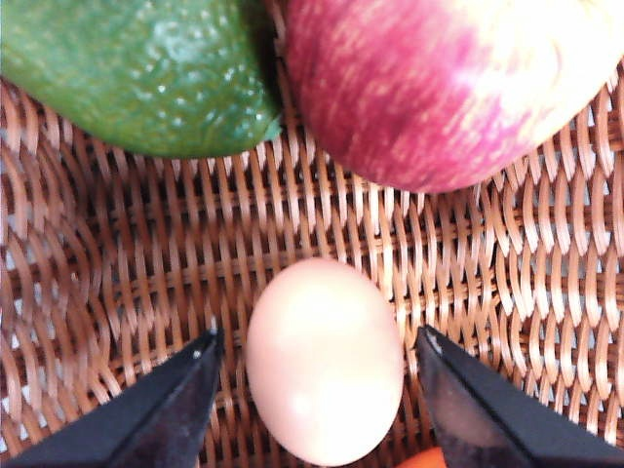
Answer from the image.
- How far away does the egg near <326, 359> sit from the point where this was shot? (in mm) No need to be exact.
- 110 millimeters
- How far does the apple near <448, 88> sit from the green fruit near <136, 72>? (in mm) No need to be exact.
- 60 millimeters
- How far from the point at <56, 163> is the egg near <326, 359>? (in mm) No need to be exact.
- 94 millimeters
- Guess how far the point at <174, 146> is from the lens. (in mm) No need to be exact.
- 103 millimeters
- Find the distance between the apple near <448, 88> and the camera. (in mm) No need to be exact.
- 76 millimeters
- Say whether the point at <56, 163> sits closer to the lens than the green fruit near <136, 72> does.
- no
- Which one is more in the foreground, the point at <486, 161> or the point at <154, 174>?
- the point at <486, 161>
- Estimate the distance between the camera and the point at <206, 229>. (in mm) No need to be exact.
- 141 millimeters
